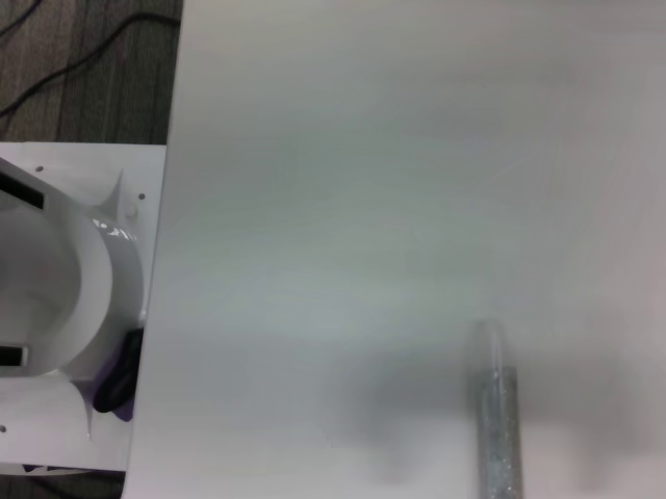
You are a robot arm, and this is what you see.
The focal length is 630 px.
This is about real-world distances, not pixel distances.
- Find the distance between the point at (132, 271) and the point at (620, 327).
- The estimated distance from the point at (620, 327) to the point at (132, 271) is 57 centimeters.
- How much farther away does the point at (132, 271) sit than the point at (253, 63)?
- Depth-wise, the point at (132, 271) exceeds the point at (253, 63) by 44 centimeters.
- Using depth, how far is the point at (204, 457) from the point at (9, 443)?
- A straight line from the point at (204, 457) to the point at (9, 443) would be 58 centimeters long.
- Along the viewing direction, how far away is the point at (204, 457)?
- The estimated depth of the point at (204, 457) from the camera is 23 centimeters.
